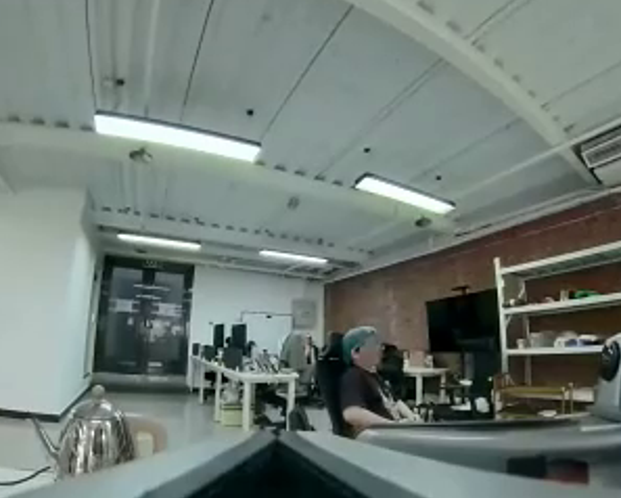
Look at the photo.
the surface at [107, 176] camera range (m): 3.3
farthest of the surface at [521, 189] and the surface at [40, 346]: surface at [521, 189]
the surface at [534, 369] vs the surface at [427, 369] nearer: surface at [534, 369]
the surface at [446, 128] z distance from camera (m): 2.7
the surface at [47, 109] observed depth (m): 2.1
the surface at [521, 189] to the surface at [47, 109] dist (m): 5.1
